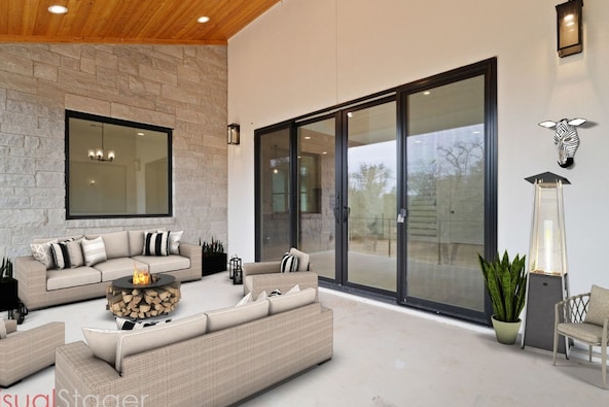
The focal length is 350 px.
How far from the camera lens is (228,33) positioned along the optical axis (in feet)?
23.3

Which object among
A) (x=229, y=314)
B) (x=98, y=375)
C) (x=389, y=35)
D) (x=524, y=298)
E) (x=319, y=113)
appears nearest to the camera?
(x=98, y=375)

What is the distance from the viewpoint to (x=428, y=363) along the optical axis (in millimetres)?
2897

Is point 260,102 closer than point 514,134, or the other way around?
point 514,134

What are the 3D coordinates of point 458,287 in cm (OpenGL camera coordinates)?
(173, -95, -406)

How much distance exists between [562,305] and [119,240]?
559 centimetres

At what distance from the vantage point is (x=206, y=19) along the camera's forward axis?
6021 mm

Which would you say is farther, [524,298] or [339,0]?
[339,0]

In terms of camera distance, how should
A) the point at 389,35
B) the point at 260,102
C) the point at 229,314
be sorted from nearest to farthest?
the point at 229,314 < the point at 389,35 < the point at 260,102

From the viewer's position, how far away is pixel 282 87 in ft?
20.5

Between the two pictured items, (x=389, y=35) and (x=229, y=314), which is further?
(x=389, y=35)

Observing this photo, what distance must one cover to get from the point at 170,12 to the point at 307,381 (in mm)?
5538

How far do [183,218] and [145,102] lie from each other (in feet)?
7.30

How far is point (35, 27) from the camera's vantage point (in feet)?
15.5

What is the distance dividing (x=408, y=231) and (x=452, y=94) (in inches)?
66.2

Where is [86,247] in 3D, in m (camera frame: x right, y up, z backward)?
(-3.02, -0.61, -4.84)

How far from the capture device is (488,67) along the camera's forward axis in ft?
12.3

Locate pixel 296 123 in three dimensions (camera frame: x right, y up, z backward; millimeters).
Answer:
(-138, 1385, -6108)

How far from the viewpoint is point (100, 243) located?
5014 millimetres

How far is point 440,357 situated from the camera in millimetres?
3012

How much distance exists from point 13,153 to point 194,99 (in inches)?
124

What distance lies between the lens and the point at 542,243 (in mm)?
3244

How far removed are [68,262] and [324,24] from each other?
500 centimetres
